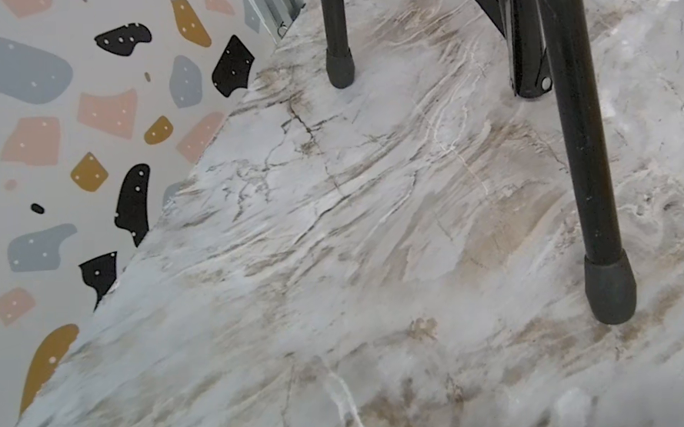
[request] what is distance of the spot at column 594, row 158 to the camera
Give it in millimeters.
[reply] 154
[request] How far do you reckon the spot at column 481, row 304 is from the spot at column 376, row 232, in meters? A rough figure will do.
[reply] 0.07
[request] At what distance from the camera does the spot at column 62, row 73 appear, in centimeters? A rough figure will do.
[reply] 38
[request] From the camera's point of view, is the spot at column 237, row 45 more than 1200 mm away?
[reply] nope
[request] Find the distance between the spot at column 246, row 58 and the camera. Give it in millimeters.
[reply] 517
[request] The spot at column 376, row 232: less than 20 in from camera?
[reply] yep
